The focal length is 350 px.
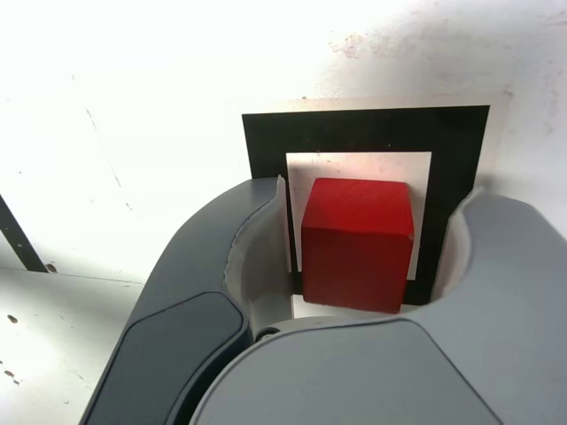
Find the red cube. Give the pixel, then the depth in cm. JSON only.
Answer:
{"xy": [359, 243], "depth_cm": 12.4}

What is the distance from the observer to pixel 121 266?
22.6 cm

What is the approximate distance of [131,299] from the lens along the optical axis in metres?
0.244

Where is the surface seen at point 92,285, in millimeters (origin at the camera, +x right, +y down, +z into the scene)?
(-135, 52, 246)

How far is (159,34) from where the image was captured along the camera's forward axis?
14.1 cm

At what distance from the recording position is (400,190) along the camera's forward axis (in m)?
0.145

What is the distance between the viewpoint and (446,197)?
15.0 centimetres

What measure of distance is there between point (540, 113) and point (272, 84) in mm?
101

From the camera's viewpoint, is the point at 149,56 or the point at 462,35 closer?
the point at 462,35

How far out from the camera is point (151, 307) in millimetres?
74

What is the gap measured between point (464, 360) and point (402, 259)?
7.1 cm

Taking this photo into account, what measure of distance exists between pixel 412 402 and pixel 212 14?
14.1cm

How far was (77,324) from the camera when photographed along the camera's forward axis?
28.1cm

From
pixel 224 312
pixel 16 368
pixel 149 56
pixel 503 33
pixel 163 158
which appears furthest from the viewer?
pixel 16 368

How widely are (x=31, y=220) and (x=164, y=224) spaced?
9.9 cm

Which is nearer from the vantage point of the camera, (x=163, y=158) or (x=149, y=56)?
(x=149, y=56)

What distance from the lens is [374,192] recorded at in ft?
0.472

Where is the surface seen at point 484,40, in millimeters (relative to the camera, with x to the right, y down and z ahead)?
(69, -59, 117)
